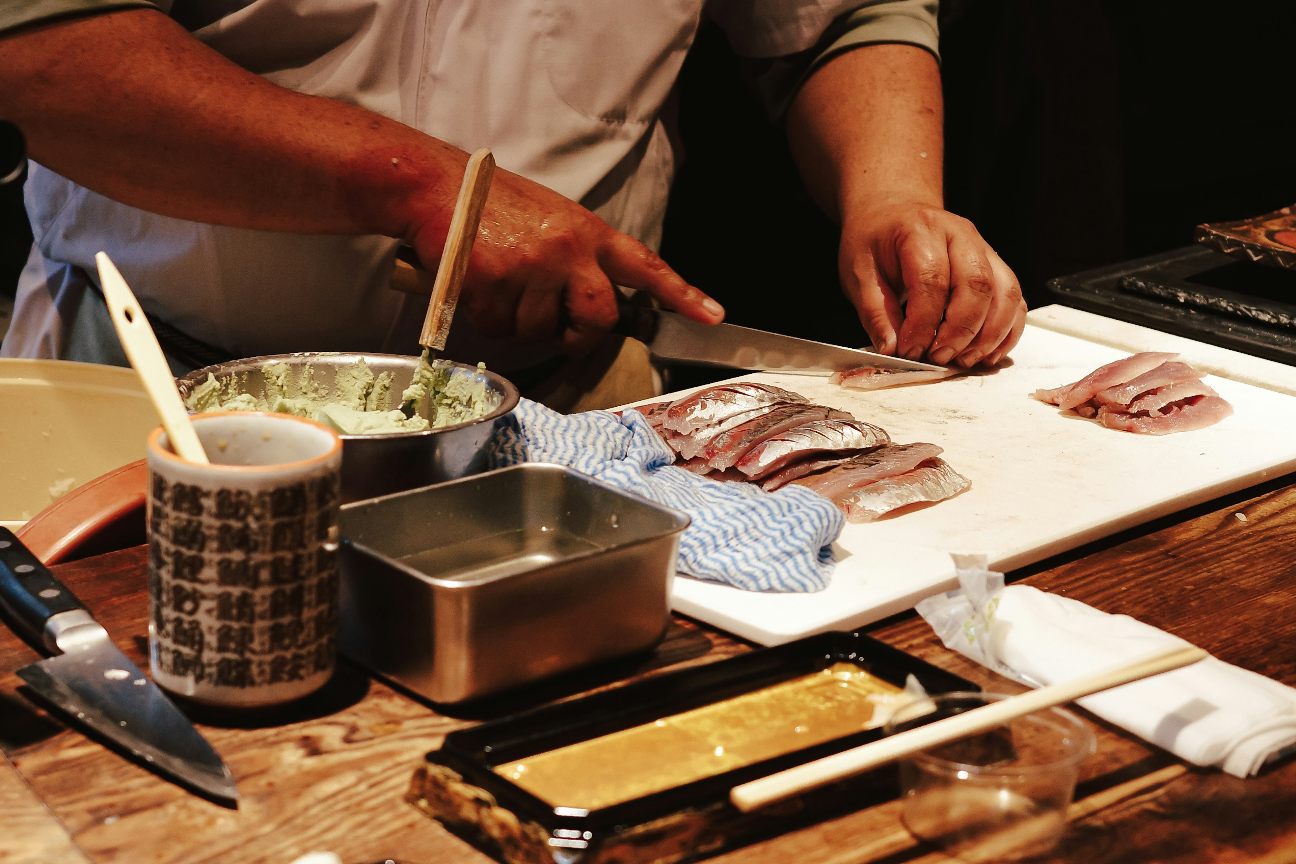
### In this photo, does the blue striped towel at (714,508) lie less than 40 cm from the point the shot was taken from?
No

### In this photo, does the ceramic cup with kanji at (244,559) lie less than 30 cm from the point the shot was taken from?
No

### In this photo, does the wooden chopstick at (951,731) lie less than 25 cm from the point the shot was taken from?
No

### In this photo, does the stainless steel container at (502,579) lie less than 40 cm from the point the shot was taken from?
No

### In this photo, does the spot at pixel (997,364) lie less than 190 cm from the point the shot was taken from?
Yes

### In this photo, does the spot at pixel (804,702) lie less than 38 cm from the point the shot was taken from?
No

